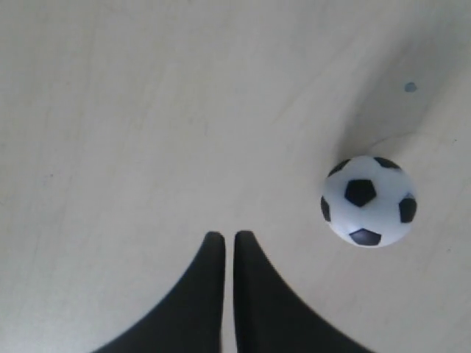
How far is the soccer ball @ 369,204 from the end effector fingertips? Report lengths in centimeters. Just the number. 5.1
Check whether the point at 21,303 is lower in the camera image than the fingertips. yes
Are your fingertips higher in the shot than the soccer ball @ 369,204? no
